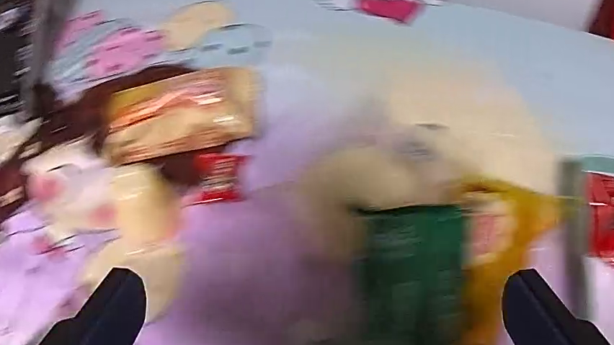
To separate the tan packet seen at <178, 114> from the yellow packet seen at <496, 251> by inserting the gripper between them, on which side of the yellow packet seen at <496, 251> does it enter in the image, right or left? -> Left
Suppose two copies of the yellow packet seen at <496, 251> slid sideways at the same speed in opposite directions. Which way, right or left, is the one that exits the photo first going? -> Right
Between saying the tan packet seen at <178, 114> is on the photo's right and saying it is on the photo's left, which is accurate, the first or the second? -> The second
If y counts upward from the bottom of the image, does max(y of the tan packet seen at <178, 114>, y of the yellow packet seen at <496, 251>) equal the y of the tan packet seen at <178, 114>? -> Yes
